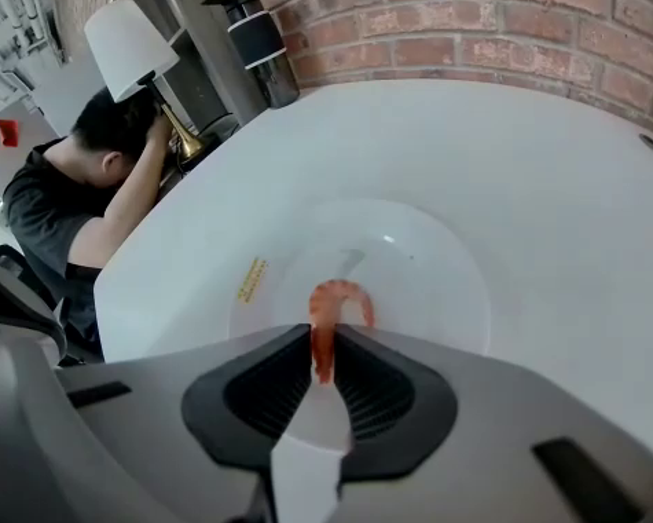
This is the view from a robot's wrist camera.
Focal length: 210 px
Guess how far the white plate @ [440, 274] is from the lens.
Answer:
About 4.2 in from the camera.
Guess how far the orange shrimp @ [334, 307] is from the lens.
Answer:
About 4.9 in from the camera.
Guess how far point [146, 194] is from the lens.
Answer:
About 12.0 in from the camera.
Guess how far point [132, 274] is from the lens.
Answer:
About 8.1 in from the camera.
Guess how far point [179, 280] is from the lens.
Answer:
About 6.9 in from the camera.
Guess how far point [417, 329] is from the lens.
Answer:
About 4.0 in from the camera.
